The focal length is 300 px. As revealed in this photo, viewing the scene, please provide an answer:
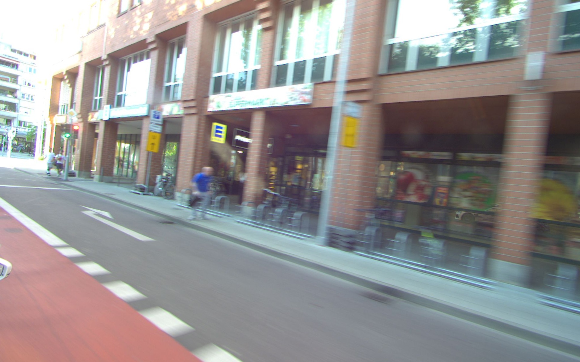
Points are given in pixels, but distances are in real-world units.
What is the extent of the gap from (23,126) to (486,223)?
82.1m

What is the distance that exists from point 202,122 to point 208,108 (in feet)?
2.04

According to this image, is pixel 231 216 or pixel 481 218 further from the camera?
pixel 481 218

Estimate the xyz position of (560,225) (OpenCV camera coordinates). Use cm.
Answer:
(763, 100, 847)

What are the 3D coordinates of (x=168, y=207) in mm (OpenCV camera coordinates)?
(-4478, 666, 10864)

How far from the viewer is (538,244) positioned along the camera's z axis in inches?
345

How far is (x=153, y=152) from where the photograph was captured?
1395cm

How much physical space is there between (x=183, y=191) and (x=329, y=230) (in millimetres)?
6475

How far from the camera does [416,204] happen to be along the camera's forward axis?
426 inches

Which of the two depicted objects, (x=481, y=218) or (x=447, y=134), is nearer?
(x=447, y=134)

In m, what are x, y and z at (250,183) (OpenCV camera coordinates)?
(-1.41, -0.20, 10.46)

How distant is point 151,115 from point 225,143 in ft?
11.9

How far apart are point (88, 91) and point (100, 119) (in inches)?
153

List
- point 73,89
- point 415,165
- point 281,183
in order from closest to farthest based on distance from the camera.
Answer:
point 415,165 → point 281,183 → point 73,89

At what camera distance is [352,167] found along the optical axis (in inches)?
309

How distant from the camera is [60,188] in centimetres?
1369

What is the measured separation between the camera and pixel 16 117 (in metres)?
60.4

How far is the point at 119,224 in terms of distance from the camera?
771 centimetres

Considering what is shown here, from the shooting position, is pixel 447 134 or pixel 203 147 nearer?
pixel 447 134

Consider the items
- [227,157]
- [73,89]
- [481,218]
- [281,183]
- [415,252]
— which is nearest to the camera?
[415,252]

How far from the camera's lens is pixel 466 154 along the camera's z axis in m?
9.84

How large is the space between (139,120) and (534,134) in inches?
656

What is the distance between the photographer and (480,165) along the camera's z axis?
31.8 ft
